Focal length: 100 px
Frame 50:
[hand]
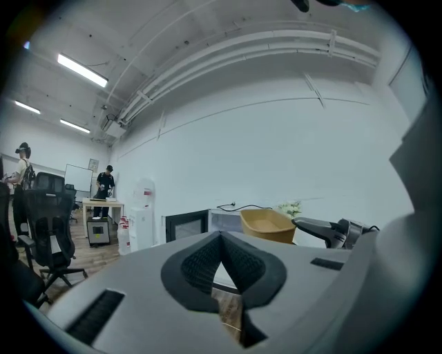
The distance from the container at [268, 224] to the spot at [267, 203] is 765 millimeters.
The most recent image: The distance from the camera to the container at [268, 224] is 283 millimeters.
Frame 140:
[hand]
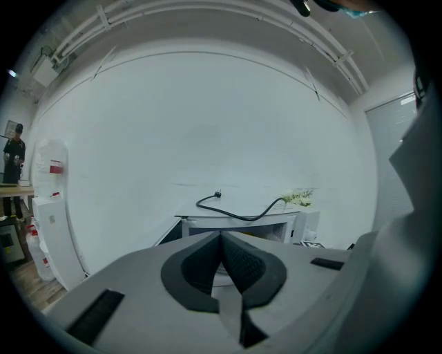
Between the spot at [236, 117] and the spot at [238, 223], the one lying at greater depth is the spot at [236, 117].
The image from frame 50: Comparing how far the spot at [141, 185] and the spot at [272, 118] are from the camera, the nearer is the spot at [272, 118].
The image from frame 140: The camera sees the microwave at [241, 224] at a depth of 265 millimeters.
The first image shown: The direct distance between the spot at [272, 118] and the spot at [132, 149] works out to 3622 millimeters.
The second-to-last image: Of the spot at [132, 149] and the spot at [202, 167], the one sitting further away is the spot at [132, 149].
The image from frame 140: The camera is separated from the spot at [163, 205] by 529 millimeters.
